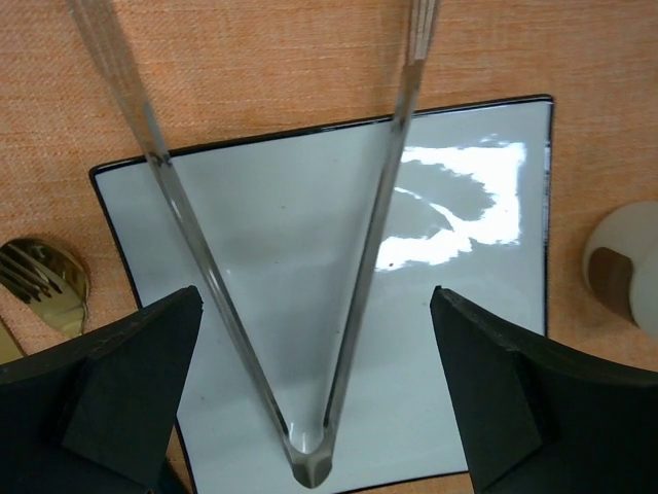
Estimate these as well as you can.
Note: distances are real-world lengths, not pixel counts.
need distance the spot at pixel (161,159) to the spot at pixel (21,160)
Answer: 7.1cm
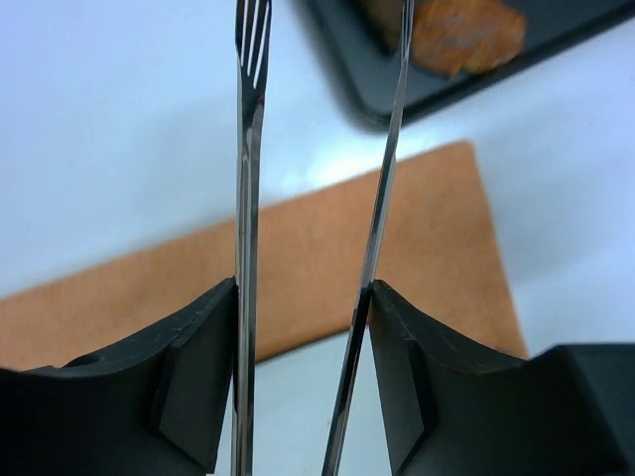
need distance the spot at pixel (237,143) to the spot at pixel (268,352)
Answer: 17.6cm
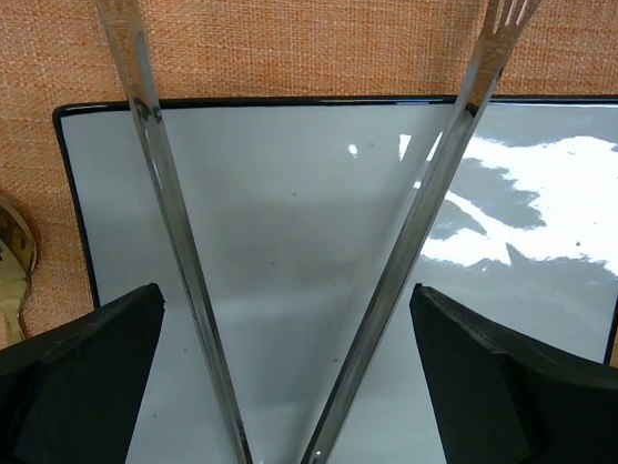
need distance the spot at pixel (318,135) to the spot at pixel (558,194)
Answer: 9.4cm
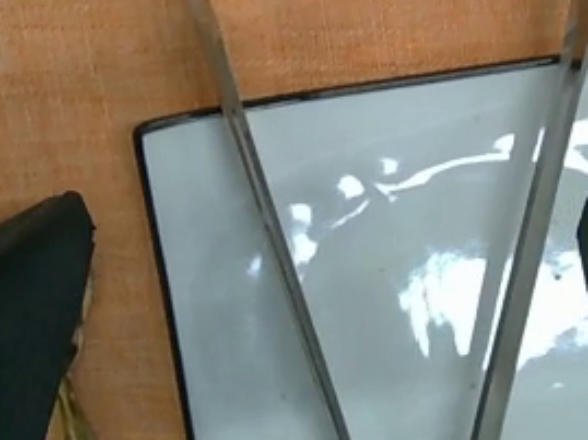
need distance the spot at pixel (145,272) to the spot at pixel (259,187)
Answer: 5.4cm
